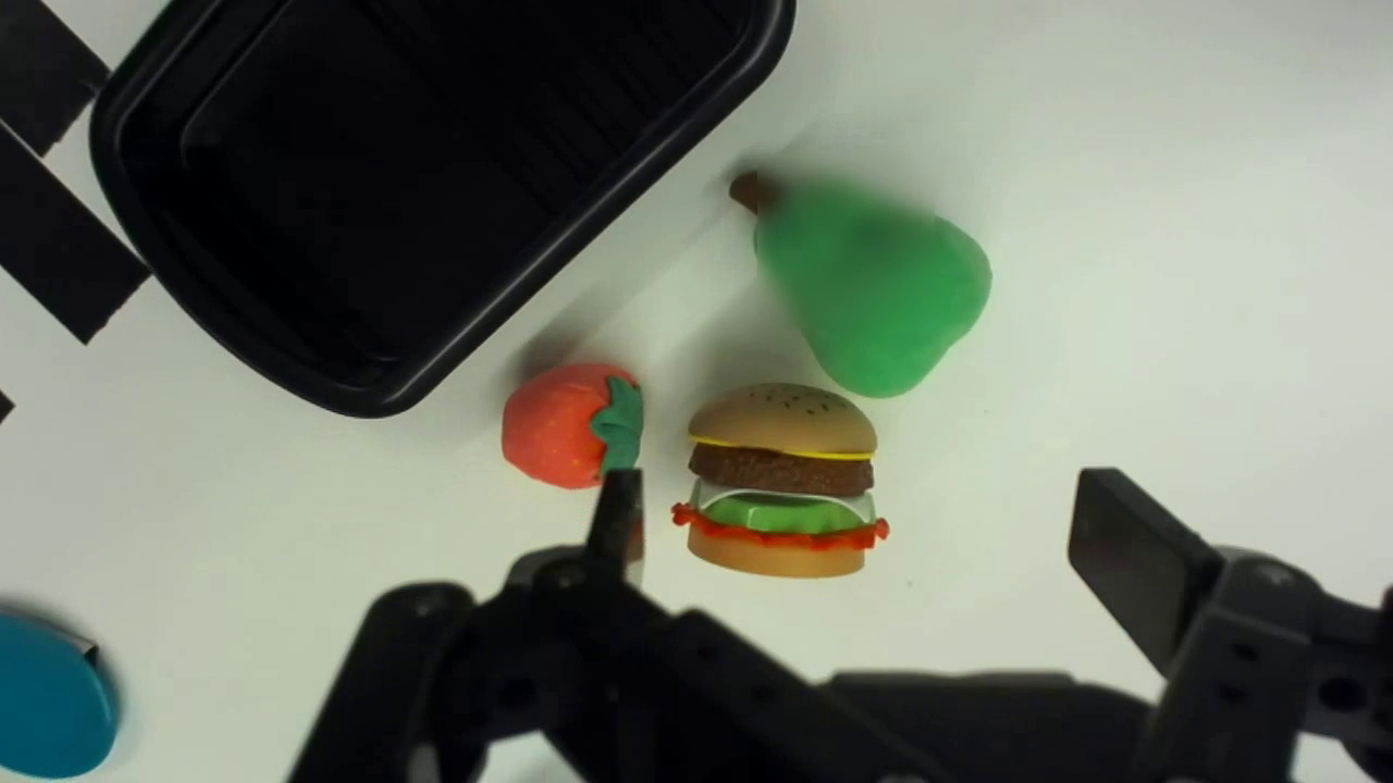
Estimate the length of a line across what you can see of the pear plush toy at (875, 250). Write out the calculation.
Physical size ~ 5.3 cm
Endpoints: (788, 306), (932, 215)
Size in pixels = sqrt((932 - 788)**2 + (306 - 215)**2) = 170 px
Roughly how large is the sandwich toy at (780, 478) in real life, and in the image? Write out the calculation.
Physical size ~ 6.4 cm
Endpoints: (780, 384), (780, 575)
Size in pixels = 575 - 384 = 191 px
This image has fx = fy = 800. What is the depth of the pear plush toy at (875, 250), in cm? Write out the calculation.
Depth = focal length * physical size / size in pixels = 800 * 5.3 / 170 = 24.9 cm
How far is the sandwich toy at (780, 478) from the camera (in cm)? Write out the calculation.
Depth = focal length * physical size / size in pixels = 800 * 6.4 / 191 = 26.8 cm
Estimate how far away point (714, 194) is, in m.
0.298
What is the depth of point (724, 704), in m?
0.084
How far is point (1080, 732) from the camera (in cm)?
8.7
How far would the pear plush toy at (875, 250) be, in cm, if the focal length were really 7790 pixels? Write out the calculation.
Depth = focal length * physical size / size in pixels = 7790 * 5.3 / 170 = 242.9 cm
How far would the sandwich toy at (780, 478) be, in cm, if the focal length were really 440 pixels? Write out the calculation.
Depth = focal length * physical size / size in pixels = 440 * 6.4 / 191 = 14.7 cm
